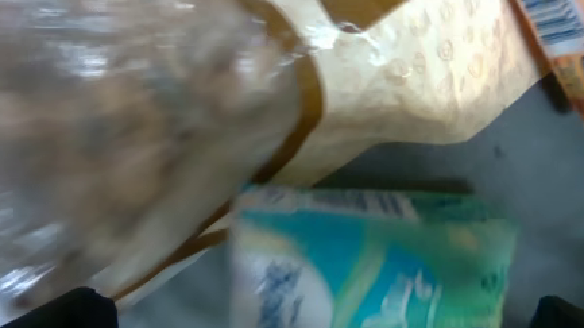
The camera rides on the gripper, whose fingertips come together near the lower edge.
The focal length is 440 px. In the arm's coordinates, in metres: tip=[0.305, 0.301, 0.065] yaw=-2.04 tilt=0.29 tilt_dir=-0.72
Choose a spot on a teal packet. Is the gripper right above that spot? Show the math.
Teal packet: at (371, 267)
Going straight down, the gripper lands at: (309, 286)
Error right in the picture ≈ 0.015 m
Error up in the picture ≈ 0.004 m
Picture right, in the arm's axes = (cos(yaw), sin(yaw)) = (cos(-2.04), sin(-2.04)) = (-0.452, -0.892)
Picture up, in the arm's axes = (-sin(yaw), cos(yaw)) = (0.892, -0.452)
Move = error right × picture right + error up × picture up = 0.015 × (-0.452, -0.892) + 0.004 × (0.892, -0.452) = (-0.003, -0.015) m
New position = tip + move = (0.305, 0.301) + (-0.003, -0.015) = (0.302, 0.286) m
Length of the move = √((-0.003)² + (-0.015)²) = 0.015 m
Lined up (within 0.02 m)? 0.015 < 0.02, so yes
